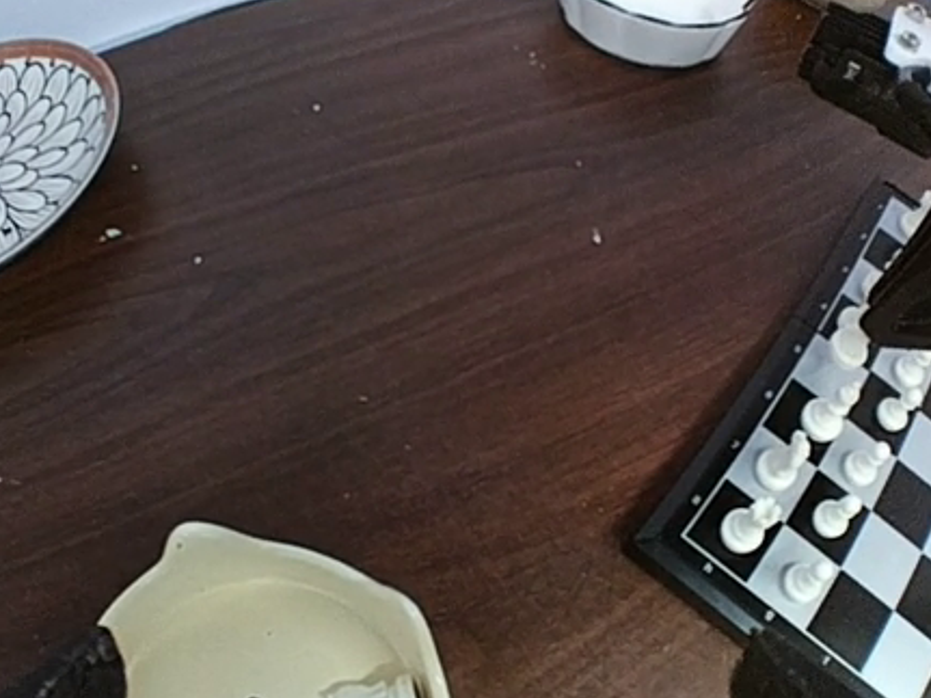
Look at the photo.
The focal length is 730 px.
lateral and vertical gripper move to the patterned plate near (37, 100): Left by 9.7 inches and up by 1.5 inches
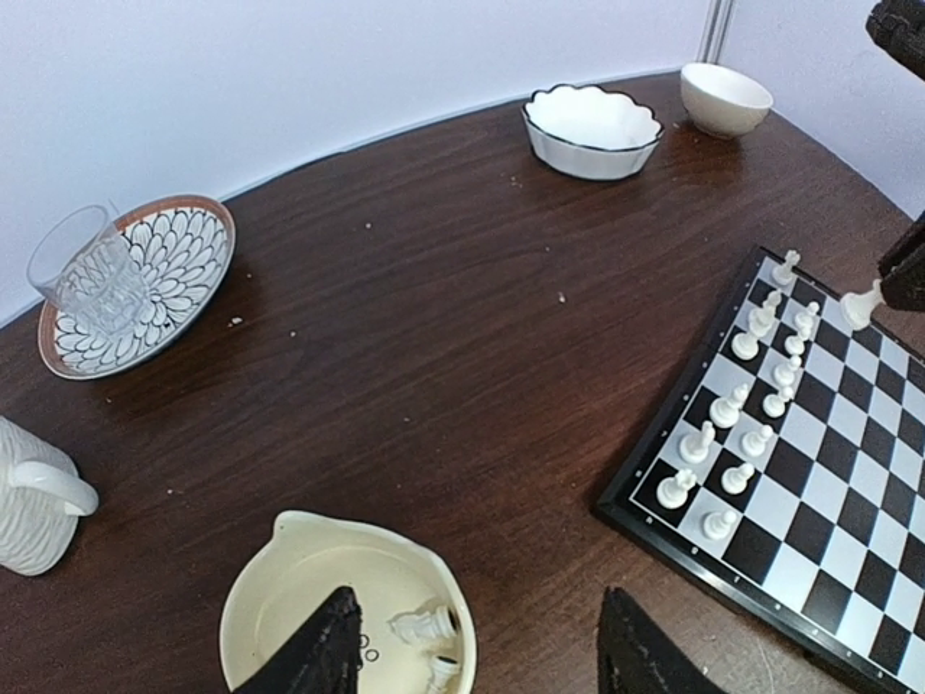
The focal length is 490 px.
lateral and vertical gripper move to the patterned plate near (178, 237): Left by 11.2 inches and up by 1.2 inches
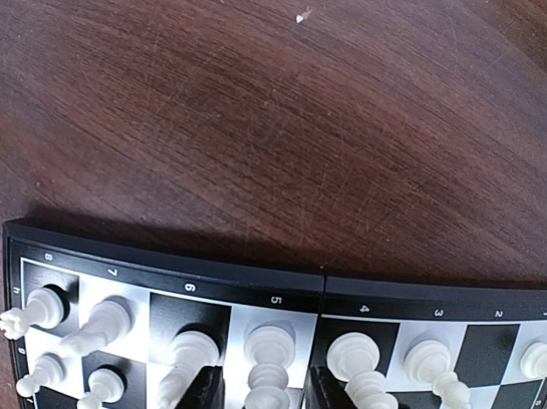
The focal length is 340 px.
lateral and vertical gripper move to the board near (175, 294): Left by 1.3 inches and up by 0.3 inches
